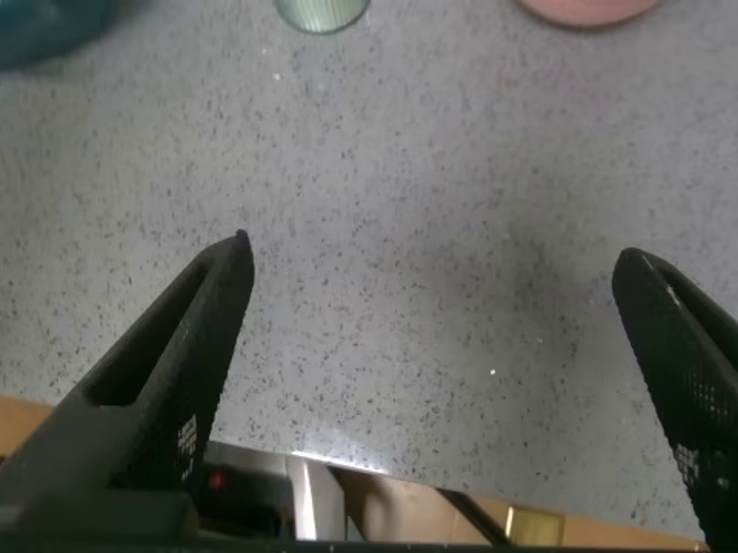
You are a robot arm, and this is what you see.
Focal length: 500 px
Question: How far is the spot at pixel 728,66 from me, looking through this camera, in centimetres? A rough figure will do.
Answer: approximately 33 centimetres

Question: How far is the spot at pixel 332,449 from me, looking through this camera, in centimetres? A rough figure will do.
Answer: approximately 31 centimetres

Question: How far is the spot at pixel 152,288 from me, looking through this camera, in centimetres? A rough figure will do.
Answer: approximately 34 centimetres

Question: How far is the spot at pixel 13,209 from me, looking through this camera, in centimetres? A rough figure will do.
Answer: approximately 36 centimetres

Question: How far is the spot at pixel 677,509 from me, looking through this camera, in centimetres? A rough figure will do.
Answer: approximately 29 centimetres

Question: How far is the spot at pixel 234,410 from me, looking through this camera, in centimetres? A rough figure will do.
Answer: approximately 32 centimetres

